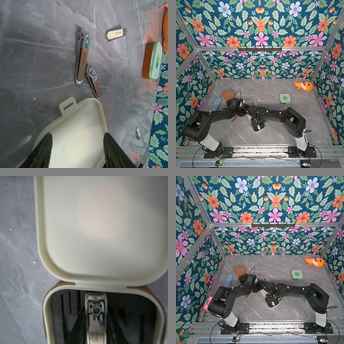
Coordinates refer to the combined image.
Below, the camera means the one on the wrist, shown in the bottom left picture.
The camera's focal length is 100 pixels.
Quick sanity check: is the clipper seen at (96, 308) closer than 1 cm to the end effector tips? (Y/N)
N.
